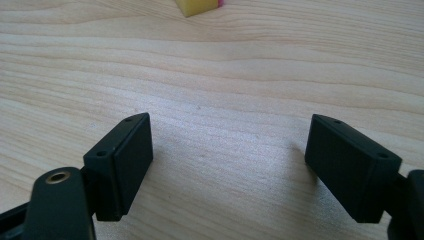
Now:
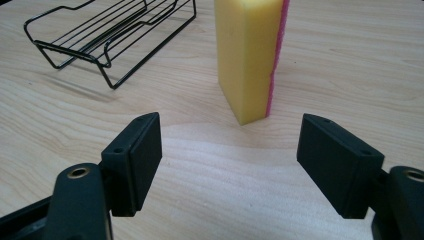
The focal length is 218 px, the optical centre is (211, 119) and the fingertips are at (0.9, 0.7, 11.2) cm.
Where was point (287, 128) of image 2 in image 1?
[247, 18]
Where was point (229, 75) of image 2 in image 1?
out of view
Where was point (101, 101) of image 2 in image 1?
out of view
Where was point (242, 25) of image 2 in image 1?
out of view
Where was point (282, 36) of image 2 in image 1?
out of view
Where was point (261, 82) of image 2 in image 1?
out of view
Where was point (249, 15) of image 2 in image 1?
out of view
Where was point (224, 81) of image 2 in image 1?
out of view
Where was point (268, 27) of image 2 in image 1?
out of view
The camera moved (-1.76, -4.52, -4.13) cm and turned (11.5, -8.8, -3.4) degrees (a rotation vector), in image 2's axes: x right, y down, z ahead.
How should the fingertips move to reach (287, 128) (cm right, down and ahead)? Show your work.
In image 1: (247, 18)
Lens distortion: small
Without the rotation = (247, 18) rotated by (-11.5, 8.8, 3.4) degrees = (283, 68)
Parallax in y = 68 - 128 = -60 px
Pixels from centre = 68 - 119 = -51 px
Depth = (focal length × move down - pixels from centre × move ahead) / parallax = (218 × (-4.52) - (-51) × (-4.13)) / (-60) = (-985.36 - 210.63) / (-60) = -1195.99 / (-60) = 19.9 cm
Right of the camera = (x - centre x) × depth / focal length = (287 - 211) × 19.9 / 218 = 6.9 cm
Down from the camera = (y - centre y) × depth / focal length = (128 - 119) × 19.9 / 218 = 0.8 cm
Offset = (right, down, depth) - fingertips = (6.9, 0.8, 19.9) - (0.9, 0.7, 11.2) = (6.0, 0.1, 8.7) cm
Between the fingers? no
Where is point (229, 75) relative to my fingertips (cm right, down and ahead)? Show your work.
In image 1: out of view, so can't triangulate
Depth ≈ 19.4 cm
Right of the camera = (x - centre x) × depth / focal length = (229 - 211) × 19.4 / 218 = 1.6 cm
Down from the camera = (y - centre y) × depth / focal length = (75 - 119) × 19.4 / 218 = -3.9 cm
Offset = (right, down, depth) - fingertips = (1.6, -3.9, 19.4) - (0.9, 0.7, 11.2) = (0.7, -4.6, 8.2) cm
Between the fingers? no
